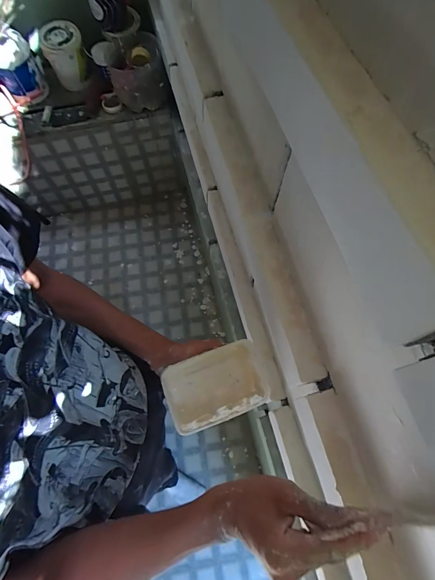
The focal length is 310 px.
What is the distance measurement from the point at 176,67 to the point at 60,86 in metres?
0.626

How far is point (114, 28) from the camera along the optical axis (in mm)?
1232

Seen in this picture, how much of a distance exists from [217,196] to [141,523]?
766 millimetres

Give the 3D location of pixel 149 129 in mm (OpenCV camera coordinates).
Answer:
(-327, -766, 1458)

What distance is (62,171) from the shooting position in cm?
150.6

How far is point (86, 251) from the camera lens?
5.610 feet

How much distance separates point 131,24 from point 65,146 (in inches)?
22.43

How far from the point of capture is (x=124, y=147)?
4.917 feet

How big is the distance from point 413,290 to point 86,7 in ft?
5.278

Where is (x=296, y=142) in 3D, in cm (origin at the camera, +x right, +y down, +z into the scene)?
(7.7, -14.5, 30.0)

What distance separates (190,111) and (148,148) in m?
0.613

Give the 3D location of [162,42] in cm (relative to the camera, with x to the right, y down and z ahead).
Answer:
(-22.8, -103.3, 127.3)

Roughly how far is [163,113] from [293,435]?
142.2 centimetres

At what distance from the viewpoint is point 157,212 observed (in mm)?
1855

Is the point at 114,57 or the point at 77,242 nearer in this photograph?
the point at 114,57

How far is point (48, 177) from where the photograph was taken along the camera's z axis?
1508 mm

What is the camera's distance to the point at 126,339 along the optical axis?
52.6 cm

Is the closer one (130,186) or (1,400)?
(1,400)

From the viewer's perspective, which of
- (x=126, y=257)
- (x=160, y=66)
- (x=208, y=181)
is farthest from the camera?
(x=126, y=257)

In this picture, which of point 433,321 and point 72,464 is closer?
point 433,321

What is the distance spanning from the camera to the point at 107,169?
156.4 cm

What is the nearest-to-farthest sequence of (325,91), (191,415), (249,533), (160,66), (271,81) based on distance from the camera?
(325,91) → (249,533) → (271,81) → (191,415) → (160,66)

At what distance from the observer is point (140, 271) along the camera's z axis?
169.1cm
